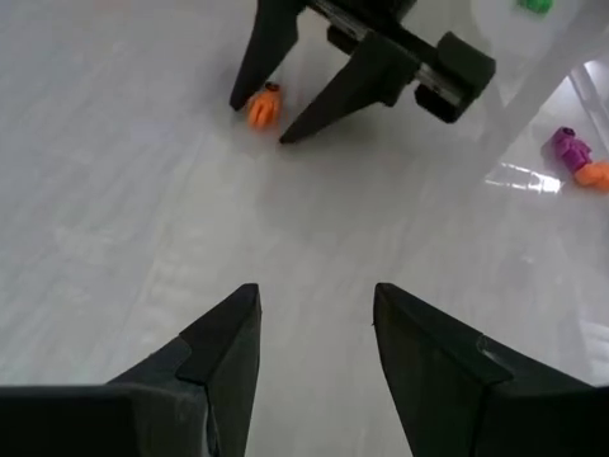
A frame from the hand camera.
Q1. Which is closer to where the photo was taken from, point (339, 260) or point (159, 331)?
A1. Point (159, 331).

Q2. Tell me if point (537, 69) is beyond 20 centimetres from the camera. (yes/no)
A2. Yes.

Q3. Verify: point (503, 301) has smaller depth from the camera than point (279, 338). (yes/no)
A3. No.

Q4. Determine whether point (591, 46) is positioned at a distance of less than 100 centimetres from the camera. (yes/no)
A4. Yes.

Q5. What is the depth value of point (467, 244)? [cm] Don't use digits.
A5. Twenty-three centimetres.

